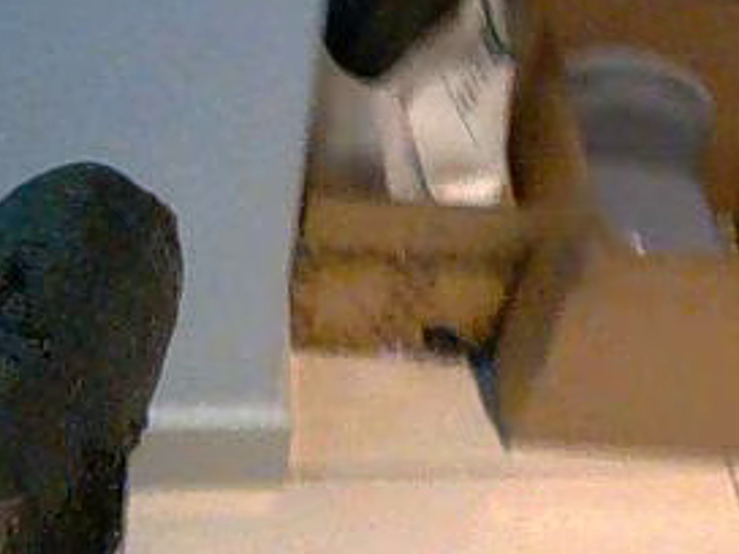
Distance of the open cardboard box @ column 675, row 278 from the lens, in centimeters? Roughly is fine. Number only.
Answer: 82
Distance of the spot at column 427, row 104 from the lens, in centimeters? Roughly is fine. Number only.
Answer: 86
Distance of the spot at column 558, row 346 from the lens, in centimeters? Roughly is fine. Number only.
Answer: 87
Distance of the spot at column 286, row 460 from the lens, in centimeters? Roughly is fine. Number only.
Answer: 91
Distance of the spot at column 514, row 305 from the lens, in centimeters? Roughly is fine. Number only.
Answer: 95
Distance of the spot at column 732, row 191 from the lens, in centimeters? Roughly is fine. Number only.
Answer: 108
